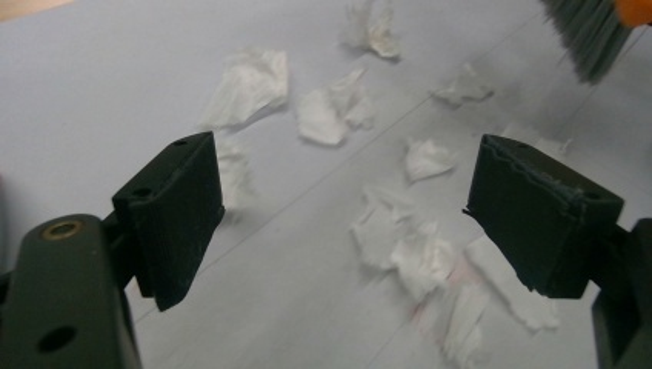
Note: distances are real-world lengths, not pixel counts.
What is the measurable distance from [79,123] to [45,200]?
0.201 feet

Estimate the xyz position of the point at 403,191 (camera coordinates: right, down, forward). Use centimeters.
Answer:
(5.0, 0.4, 21.6)

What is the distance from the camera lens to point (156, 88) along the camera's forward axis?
252 mm

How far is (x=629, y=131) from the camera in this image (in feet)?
0.877

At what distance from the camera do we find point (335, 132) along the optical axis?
9.29 inches

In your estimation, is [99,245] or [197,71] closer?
[99,245]

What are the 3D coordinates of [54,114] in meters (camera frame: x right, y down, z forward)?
(-0.189, -0.049, 0.230)

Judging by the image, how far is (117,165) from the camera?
0.211 meters

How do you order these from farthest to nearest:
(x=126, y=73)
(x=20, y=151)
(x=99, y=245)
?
(x=126, y=73) > (x=20, y=151) > (x=99, y=245)

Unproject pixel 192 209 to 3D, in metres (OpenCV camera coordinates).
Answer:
(-0.034, 0.006, 0.086)

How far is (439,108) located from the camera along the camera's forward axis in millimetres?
264

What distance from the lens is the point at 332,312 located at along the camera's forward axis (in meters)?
0.172

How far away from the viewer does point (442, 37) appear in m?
0.323

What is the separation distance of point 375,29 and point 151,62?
19.1 cm

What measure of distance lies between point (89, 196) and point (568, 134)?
34.0 cm

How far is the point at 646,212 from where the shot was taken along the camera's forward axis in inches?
8.74

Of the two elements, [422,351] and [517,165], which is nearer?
[517,165]

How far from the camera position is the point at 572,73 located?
0.308 m

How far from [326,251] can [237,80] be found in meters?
0.142

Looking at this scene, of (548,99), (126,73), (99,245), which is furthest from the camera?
(548,99)

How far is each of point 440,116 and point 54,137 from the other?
0.273 metres

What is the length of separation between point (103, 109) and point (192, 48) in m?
0.090
